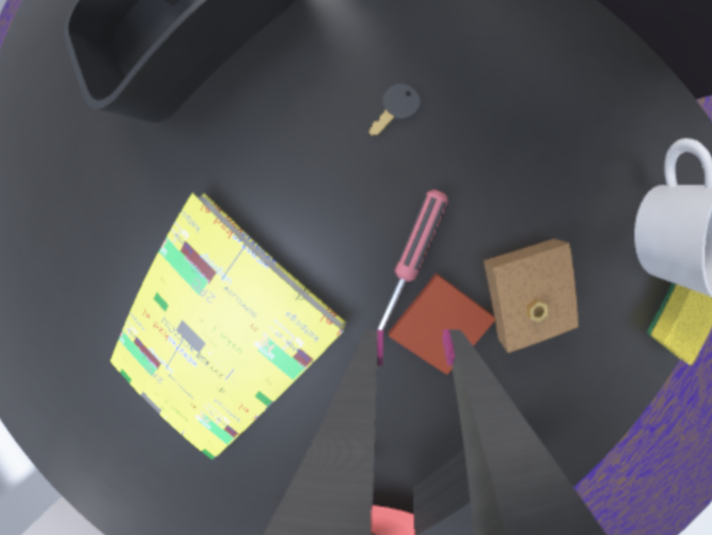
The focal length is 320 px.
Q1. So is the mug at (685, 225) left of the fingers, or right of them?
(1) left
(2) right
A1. 2

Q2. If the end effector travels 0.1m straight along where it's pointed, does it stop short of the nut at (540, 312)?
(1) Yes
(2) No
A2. 2

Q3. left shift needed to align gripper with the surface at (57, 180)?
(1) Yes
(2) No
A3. 1

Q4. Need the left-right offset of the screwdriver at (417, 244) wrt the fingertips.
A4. Right 0.009m

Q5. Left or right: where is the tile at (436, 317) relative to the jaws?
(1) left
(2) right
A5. 2

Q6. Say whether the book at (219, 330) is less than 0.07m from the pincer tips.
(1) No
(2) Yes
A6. 1

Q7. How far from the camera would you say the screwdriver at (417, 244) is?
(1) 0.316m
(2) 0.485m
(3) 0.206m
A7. 3

